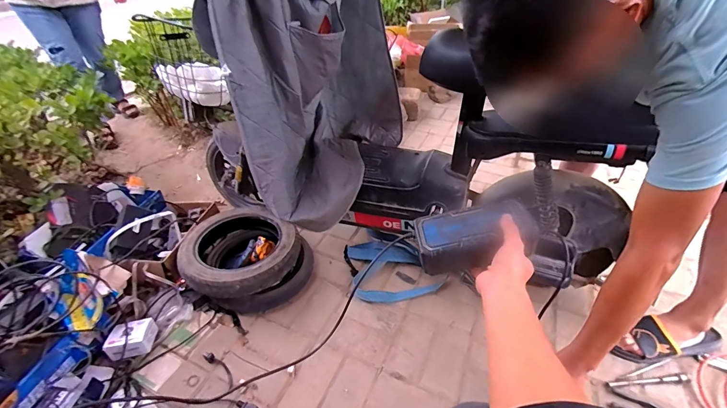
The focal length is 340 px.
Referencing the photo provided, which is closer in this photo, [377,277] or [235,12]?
[235,12]

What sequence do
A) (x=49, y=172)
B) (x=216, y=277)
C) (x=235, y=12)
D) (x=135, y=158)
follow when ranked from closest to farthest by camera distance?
(x=235, y=12) → (x=216, y=277) → (x=49, y=172) → (x=135, y=158)

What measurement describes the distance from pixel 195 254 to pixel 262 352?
35.3 cm

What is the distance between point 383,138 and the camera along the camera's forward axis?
1233 millimetres

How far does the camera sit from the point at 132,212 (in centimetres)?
105.2

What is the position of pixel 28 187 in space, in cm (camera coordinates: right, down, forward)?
(-106.5, -5.3, 109.4)

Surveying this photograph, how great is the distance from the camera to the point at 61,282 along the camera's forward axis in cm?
86.1

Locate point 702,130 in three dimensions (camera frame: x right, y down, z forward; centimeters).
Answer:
(47.1, -10.3, 47.8)

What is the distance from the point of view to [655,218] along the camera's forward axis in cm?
56.3

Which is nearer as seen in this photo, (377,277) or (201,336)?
(201,336)

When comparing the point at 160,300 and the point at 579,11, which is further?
the point at 160,300

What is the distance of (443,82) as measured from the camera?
82.7 cm

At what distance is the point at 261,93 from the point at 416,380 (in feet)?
2.598

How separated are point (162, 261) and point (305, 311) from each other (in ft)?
1.498

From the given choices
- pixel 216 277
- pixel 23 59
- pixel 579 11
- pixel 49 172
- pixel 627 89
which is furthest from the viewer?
pixel 23 59

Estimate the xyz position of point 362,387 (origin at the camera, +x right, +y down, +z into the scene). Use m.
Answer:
(-0.003, 0.458, 0.858)

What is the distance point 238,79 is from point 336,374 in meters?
0.747

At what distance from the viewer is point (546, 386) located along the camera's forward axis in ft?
1.083

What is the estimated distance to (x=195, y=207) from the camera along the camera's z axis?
1.262m

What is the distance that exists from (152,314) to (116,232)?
0.260 m

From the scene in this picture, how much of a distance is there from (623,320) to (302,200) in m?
0.747

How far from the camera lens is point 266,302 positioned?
101.1cm

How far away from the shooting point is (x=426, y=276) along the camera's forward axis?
3.696 ft
